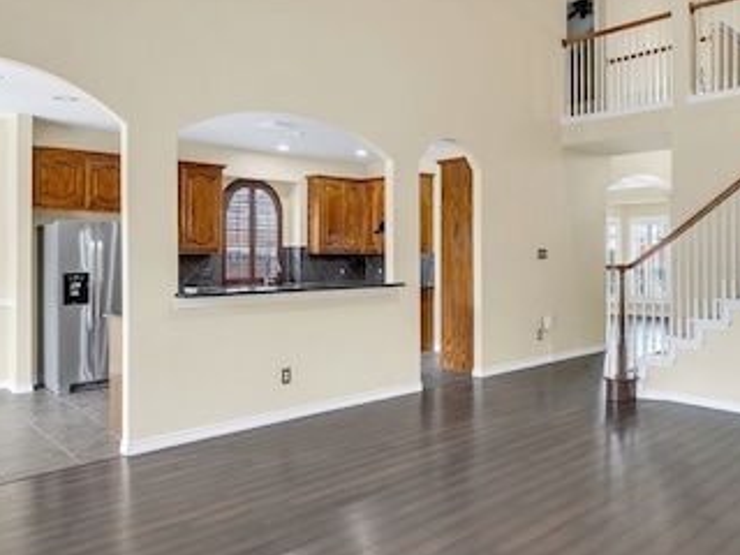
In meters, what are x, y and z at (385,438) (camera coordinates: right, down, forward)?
(0.15, 1.14, 4.66)

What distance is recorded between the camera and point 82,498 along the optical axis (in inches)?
155

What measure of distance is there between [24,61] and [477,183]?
3.86 metres

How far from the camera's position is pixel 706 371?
4889mm

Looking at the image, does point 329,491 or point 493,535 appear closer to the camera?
point 493,535

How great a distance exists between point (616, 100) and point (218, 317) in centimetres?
537

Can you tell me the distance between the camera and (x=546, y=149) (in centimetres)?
709

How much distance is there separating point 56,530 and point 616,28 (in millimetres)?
6641

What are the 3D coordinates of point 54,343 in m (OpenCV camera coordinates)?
(-2.96, 0.63, 7.10)

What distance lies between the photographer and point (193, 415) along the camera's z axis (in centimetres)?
488

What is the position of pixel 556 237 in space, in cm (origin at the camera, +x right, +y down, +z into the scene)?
(223, -48, 726)

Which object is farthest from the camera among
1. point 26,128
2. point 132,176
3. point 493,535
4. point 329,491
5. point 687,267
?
point 26,128

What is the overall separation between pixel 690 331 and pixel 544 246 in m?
2.28

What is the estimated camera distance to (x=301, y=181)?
9.29 meters

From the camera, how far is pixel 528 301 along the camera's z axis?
7022 mm

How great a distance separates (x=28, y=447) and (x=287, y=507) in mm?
2419

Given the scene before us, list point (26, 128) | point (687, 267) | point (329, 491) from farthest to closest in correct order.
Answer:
point (26, 128) > point (687, 267) > point (329, 491)

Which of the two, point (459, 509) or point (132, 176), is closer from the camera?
point (459, 509)

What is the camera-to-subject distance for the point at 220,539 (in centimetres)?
322

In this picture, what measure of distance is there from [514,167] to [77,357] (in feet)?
15.8

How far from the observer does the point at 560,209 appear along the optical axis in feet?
23.9

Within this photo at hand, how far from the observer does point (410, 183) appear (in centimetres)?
588

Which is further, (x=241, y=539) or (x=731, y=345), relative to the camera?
(x=731, y=345)
